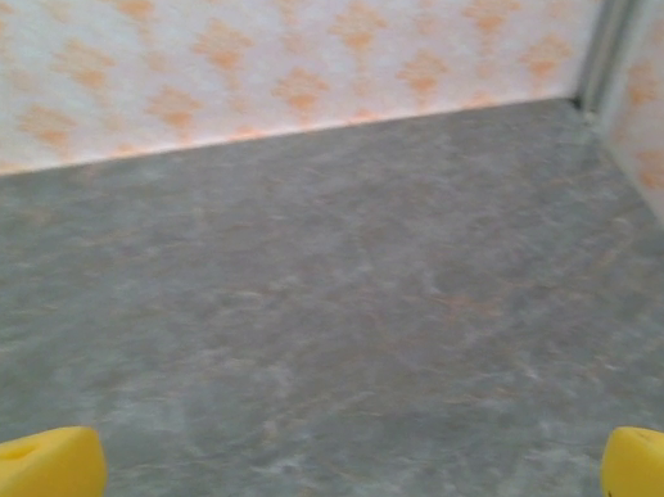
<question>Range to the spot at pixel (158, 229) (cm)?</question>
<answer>49.7</answer>
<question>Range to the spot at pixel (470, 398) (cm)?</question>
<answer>35.2</answer>
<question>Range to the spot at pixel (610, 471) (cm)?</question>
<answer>8.8</answer>
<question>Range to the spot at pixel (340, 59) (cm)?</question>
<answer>55.1</answer>
